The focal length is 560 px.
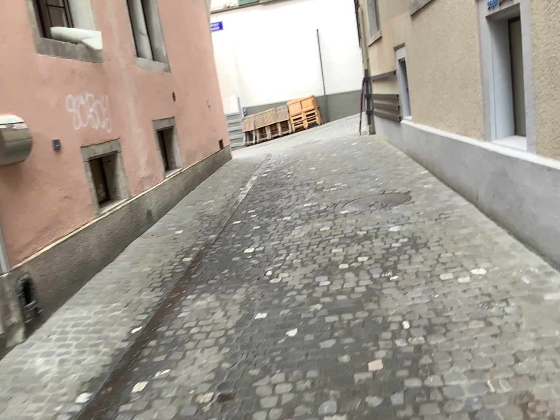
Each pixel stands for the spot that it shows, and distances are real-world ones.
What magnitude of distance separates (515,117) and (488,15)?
0.89 metres

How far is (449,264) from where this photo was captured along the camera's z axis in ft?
12.7

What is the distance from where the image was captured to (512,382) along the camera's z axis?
7.98ft

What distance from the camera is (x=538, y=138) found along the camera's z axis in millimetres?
3606

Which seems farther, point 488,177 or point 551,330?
point 488,177

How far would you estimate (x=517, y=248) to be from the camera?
3.96 metres

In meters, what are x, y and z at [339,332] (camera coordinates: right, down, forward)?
(0.34, 0.70, 3.20)

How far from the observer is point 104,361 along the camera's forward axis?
3357 millimetres

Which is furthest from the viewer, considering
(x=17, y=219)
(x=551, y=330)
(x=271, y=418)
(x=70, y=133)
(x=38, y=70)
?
(x=70, y=133)

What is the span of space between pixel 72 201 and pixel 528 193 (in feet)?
11.7

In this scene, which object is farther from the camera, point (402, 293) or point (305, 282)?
point (305, 282)

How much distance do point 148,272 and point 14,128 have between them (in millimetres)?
1635

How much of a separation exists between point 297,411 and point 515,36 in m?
3.10

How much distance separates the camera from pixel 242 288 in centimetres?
418

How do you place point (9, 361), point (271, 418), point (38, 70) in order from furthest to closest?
1. point (38, 70)
2. point (9, 361)
3. point (271, 418)

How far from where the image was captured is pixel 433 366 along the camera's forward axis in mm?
2668

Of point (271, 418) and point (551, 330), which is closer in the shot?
point (271, 418)

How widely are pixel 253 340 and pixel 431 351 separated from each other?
105cm

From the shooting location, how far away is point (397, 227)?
4.92 metres

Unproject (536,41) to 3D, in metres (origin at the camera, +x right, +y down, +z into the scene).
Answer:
(1.59, -1.04, 3.45)

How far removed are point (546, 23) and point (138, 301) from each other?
332 centimetres

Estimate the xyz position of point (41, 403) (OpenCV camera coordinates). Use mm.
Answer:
(-1252, 1013, 2958)

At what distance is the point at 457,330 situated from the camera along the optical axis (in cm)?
296
